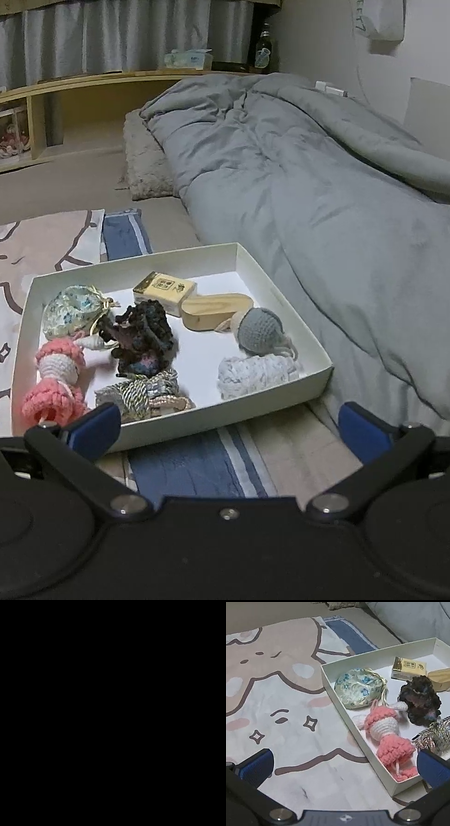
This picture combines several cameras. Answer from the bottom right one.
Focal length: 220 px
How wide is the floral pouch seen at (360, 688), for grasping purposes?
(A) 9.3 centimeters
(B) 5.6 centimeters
A
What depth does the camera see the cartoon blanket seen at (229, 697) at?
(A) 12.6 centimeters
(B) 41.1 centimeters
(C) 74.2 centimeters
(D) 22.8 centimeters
B
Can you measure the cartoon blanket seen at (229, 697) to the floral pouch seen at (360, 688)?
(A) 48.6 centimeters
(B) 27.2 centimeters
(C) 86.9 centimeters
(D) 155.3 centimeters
B
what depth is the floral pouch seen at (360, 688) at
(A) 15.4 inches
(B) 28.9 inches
A
